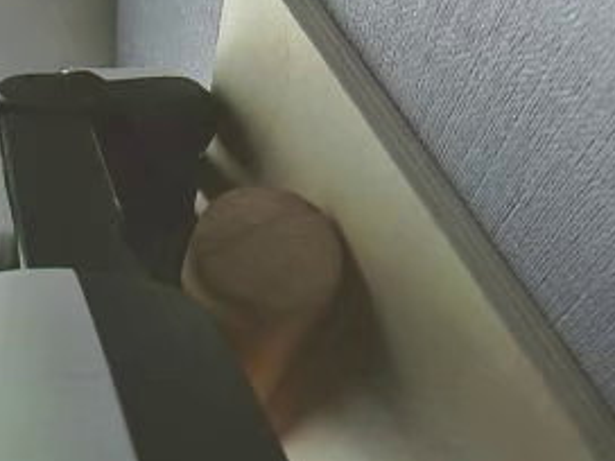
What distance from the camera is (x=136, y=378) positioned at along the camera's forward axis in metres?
0.066

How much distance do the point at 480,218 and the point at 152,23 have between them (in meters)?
0.137

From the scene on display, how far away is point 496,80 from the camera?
102 mm

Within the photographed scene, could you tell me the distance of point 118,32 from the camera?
0.799 ft

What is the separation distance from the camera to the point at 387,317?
0.122 m

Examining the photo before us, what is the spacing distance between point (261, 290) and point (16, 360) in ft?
0.181

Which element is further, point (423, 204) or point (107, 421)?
point (423, 204)

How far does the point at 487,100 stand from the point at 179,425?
0.064m

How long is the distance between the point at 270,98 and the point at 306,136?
0.047 feet

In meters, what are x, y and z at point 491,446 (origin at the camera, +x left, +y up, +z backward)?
(-0.027, -0.032, -0.105)

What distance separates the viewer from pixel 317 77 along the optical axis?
13.0 cm

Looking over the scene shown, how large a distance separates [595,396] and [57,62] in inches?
8.46

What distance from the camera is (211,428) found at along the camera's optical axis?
6.5 cm

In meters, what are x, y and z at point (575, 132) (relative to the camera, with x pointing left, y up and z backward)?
(-0.031, 0.011, -0.093)

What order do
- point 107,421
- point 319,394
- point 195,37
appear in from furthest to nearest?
point 195,37, point 319,394, point 107,421

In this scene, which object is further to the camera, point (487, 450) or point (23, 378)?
point (487, 450)

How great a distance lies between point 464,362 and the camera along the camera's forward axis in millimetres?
107

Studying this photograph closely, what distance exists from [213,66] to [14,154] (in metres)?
0.082

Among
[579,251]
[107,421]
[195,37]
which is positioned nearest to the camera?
[107,421]

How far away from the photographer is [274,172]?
0.488ft

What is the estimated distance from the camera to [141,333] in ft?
0.235

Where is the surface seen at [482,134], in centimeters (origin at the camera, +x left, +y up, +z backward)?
(-2.4, 1.3, -10.6)
